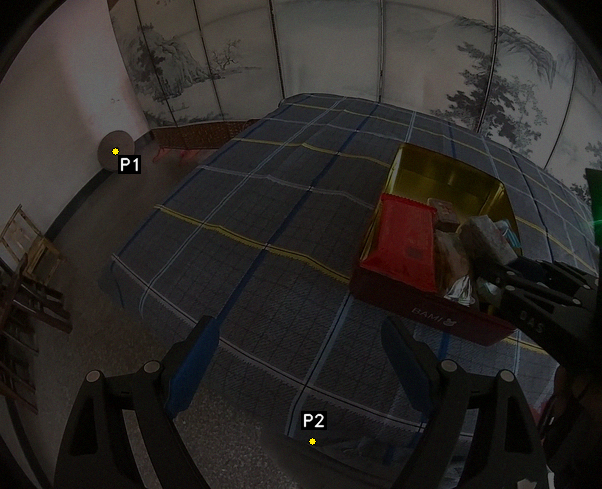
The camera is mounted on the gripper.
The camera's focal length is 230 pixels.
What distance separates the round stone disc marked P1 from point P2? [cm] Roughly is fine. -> ~290 cm
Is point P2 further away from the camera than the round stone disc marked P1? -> no
